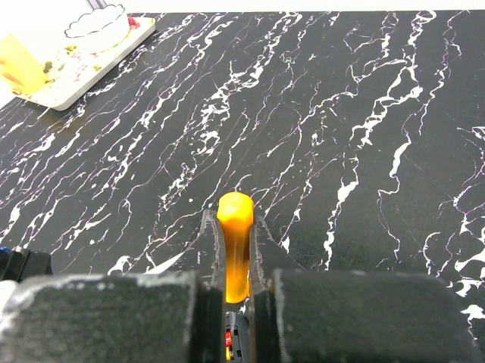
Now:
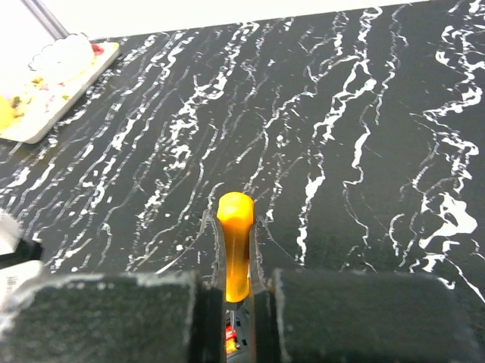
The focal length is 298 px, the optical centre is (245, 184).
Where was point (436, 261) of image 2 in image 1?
[472, 286]
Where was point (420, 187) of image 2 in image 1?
[461, 207]
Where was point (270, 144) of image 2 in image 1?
[303, 142]
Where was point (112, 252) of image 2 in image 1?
[131, 230]
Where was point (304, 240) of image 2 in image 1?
[330, 245]
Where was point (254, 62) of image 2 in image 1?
[294, 54]
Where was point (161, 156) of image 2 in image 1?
[189, 139]
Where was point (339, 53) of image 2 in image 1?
[386, 55]
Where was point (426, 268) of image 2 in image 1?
[460, 292]
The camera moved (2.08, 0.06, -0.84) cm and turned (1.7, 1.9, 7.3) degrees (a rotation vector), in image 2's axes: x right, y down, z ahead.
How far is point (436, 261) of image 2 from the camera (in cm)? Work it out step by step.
Same point in image 1: (472, 286)
Lens distortion: small
Corrected for the turn = (472, 286) rotated by (-1.7, -1.9, -7.3) degrees = (470, 265)
Parallax in x = 470 - 436 = 34 px
Pixels from centre = 470 - 245 = 225 px
Depth = (focal length * move right - pixels from centre * move ahead) / parallax = (298 * 2.08 - 225 * (-0.84)) / 34 = (619.84 - (-189)) / 34 = 808.84 / 34 = 23.8 cm
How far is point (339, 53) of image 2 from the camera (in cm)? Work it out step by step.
Same point in image 1: (386, 55)
Lens distortion: small
Corrected for the turn = (386, 55) rotated by (-1.7, -1.9, -7.3) degrees = (356, 51)
Parallax in x = 356 - 339 = 17 px
Pixels from centre = 356 - 245 = 111 px
Depth = (focal length * move right - pixels from centre * move ahead) / parallax = (298 * 2.08 - 111 * (-0.84)) / 17 = (619.84 - (-93.24)) / 17 = 713.08 / 17 = 41.9 cm
